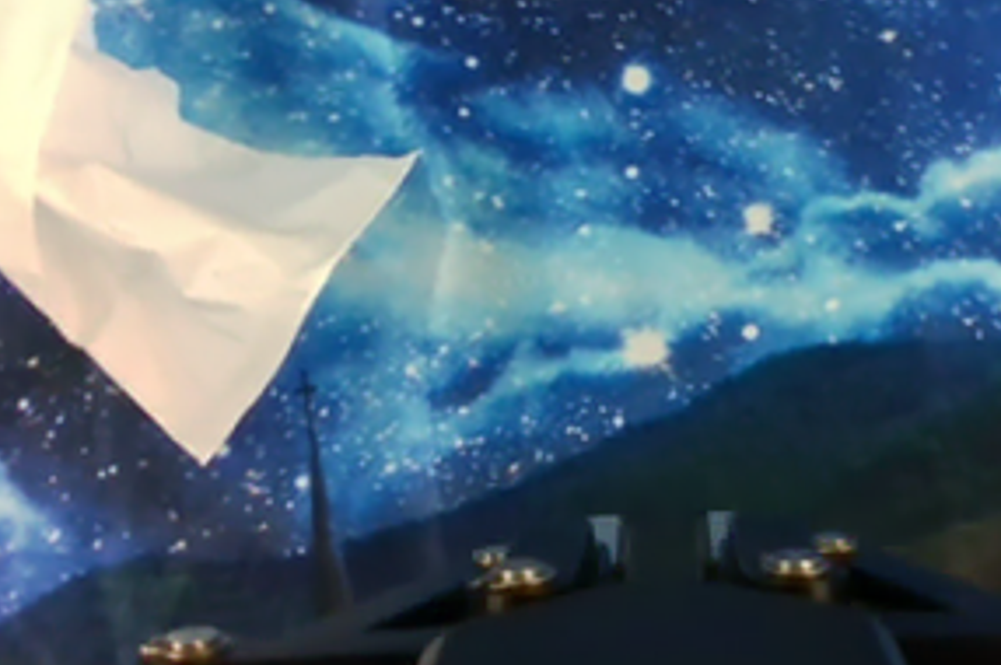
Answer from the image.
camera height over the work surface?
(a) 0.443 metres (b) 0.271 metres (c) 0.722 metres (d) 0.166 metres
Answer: a
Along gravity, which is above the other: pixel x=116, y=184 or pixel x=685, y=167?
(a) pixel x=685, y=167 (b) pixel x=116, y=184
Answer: b
